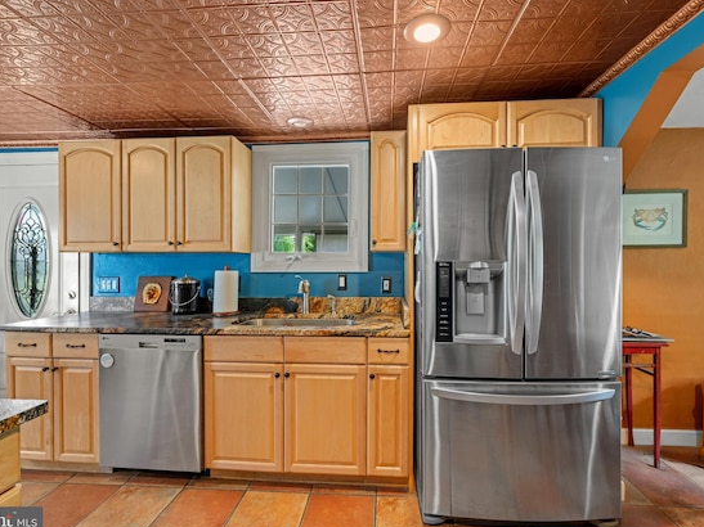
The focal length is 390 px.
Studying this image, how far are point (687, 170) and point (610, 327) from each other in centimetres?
175

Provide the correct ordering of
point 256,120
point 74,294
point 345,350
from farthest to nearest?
point 74,294 > point 256,120 > point 345,350

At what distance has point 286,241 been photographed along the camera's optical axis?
3.05 metres

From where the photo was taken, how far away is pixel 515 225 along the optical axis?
1800 mm

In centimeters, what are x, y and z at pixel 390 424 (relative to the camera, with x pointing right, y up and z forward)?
(22, -90, 217)

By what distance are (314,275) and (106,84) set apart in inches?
67.3

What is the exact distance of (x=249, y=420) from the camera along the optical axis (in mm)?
2264

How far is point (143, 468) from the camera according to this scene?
7.65 ft

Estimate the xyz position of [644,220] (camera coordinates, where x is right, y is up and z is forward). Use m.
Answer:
(2.09, 0.31, 2.70)

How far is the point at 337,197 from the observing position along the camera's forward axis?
3.01 m

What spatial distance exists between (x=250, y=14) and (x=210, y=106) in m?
1.01

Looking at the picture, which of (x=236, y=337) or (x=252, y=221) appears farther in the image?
(x=252, y=221)

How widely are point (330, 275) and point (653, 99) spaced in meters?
2.16

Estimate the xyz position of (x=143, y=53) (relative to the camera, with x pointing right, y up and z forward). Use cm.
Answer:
(-96, 97, 183)

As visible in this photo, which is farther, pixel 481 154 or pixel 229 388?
pixel 229 388

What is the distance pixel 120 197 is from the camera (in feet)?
9.03

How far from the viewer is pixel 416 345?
2150 mm

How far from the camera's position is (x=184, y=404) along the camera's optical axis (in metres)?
2.28

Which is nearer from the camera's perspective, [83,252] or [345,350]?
[345,350]

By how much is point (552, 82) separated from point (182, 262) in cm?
279

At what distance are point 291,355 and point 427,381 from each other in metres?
0.79

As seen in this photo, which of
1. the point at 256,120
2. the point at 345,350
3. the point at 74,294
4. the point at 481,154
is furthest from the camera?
the point at 74,294

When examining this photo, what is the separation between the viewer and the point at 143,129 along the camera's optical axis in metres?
2.83
